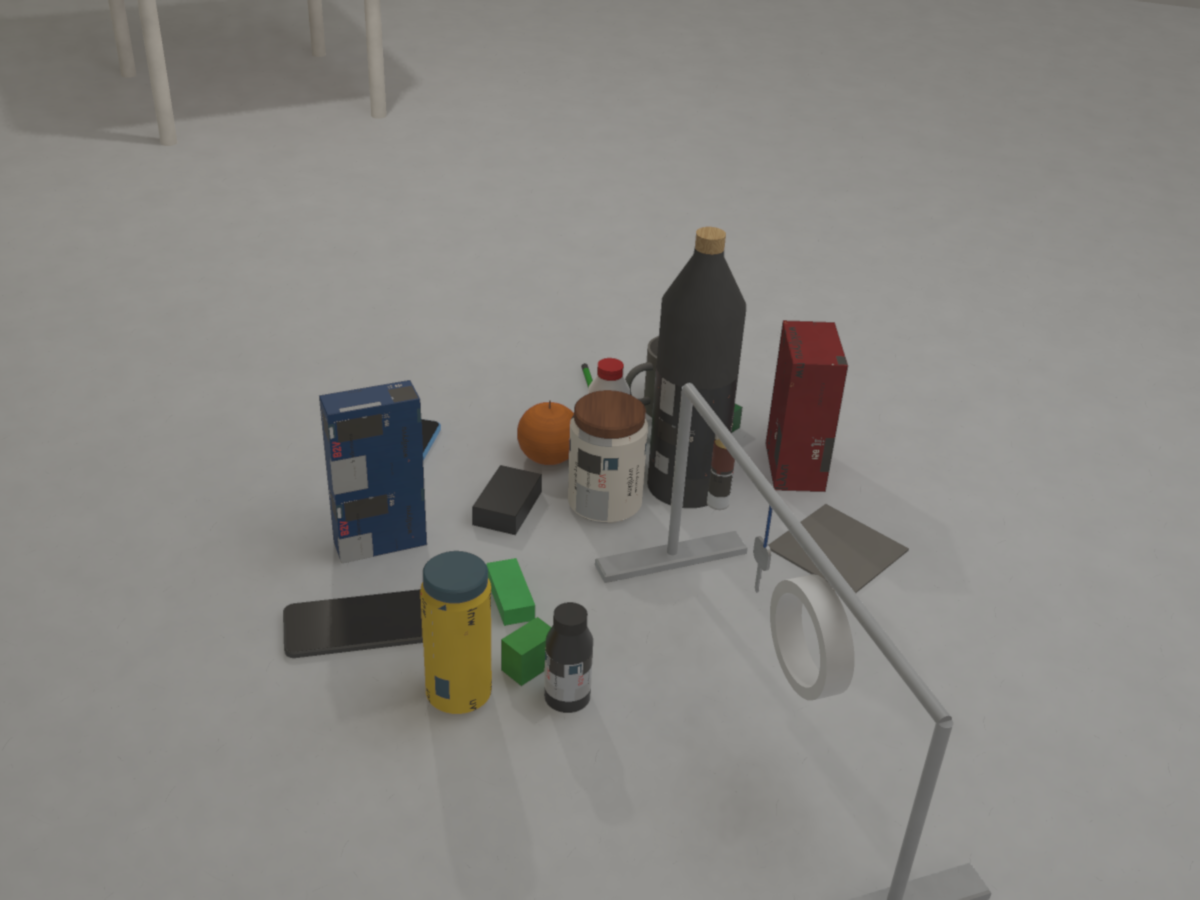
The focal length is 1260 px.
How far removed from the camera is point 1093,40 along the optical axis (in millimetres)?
2935

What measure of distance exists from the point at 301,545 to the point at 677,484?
0.398 m

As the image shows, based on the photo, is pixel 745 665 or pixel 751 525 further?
pixel 751 525

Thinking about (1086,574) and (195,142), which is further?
(195,142)

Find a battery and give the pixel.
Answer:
(720, 477)

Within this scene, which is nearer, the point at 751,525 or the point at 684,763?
the point at 684,763

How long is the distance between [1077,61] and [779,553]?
1962mm

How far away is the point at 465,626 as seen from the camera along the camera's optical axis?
1.064 meters

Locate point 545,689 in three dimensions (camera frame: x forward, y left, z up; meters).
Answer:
(1.139, 0.049, -0.216)

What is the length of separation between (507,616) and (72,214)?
1.147 metres

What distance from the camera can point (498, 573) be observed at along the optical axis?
1.259 m

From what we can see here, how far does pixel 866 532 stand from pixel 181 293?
0.998 metres

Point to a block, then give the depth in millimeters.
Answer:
[525,651], 1142 millimeters

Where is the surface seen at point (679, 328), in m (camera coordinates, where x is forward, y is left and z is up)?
(1.274, -0.080, 0.123)

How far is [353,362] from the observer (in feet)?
5.306

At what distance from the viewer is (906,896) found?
978 millimetres

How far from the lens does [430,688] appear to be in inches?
44.02

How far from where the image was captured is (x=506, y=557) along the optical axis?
4.302 ft

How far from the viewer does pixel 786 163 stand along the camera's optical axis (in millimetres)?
2234
